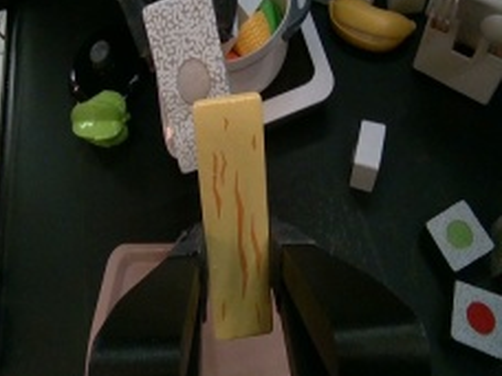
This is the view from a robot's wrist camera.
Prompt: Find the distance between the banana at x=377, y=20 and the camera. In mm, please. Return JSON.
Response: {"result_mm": 315}

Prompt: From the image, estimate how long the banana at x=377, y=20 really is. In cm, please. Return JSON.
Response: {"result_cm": 7.3}

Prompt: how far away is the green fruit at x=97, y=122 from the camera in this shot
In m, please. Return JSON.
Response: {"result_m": 0.352}

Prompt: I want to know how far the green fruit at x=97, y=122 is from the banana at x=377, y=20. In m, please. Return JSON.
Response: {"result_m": 0.279}

